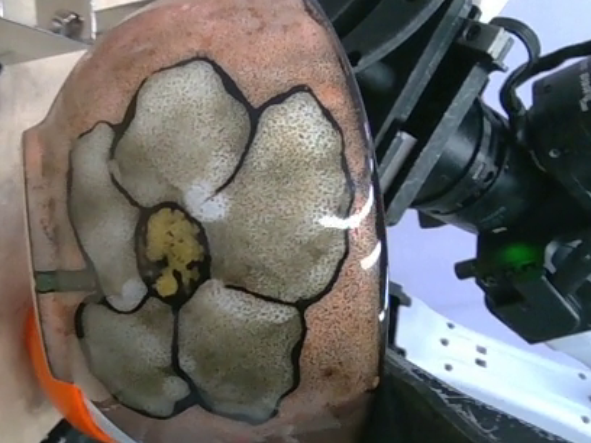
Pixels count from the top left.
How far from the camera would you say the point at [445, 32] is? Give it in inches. 9.1in
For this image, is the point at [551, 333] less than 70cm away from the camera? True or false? true
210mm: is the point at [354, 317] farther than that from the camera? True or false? false
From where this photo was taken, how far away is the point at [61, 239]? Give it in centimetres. 12.5cm
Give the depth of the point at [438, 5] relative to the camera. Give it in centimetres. 22.4cm
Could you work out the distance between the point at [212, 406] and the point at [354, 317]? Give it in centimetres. 3.4cm
